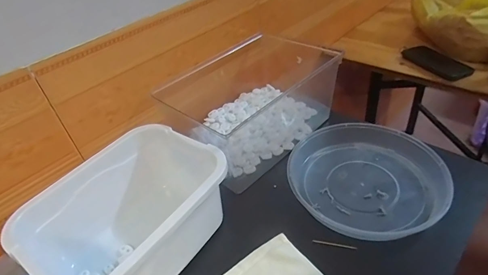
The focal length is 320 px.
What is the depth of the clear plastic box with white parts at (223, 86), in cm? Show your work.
Edge pixels: (152, 95), (342, 52)
Physical size ≈ 38.2 cm
Apparent size = √((342 − 152)² + (95 − 52)²) = 195 px
Depth = focal length × physical size / apparent size = 320 × 38.2 / 195 = 62.7 cm
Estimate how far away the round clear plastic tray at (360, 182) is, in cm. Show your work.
Edge pixels: (287, 182), (453, 182)
Physical size ≈ 26.5 cm
Apparent size = 453 − 287 = 166 px
Depth = focal length × physical size / apparent size = 320 × 26.5 / 166 = 51.1 cm
